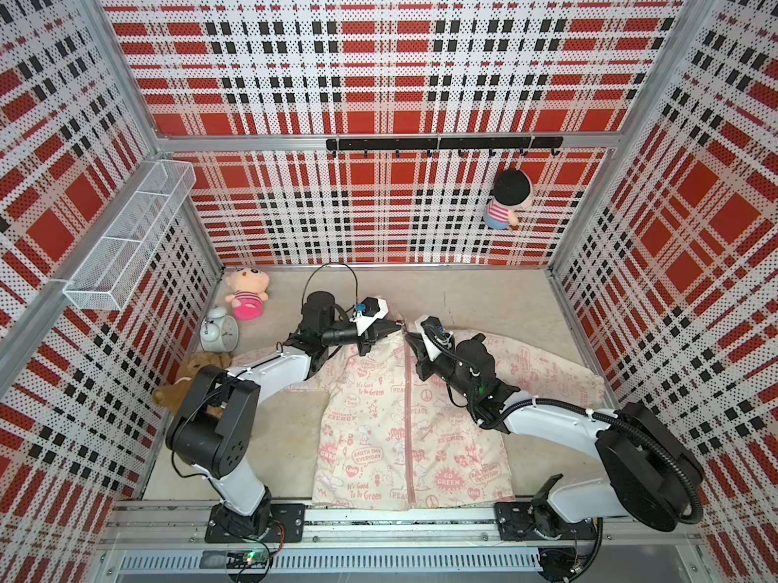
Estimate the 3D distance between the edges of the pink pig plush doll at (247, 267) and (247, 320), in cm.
16.7
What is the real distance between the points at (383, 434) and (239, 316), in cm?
53.9
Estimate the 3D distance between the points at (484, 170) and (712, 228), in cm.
52.2
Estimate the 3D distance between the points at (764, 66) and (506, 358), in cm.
71.0
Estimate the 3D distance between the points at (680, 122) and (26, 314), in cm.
130.5
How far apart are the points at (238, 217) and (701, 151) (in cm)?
116.3
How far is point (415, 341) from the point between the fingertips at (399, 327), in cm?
5.1
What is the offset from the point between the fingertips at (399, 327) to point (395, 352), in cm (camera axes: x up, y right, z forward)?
-6.8, -0.7, 6.3
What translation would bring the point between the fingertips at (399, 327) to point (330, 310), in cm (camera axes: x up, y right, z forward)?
4.1, -14.6, -10.3
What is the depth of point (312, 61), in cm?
79.3
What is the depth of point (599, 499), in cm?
53.6
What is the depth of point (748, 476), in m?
0.639
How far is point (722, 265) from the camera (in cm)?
67.9
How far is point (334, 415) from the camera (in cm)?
88.8
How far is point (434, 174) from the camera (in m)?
1.015
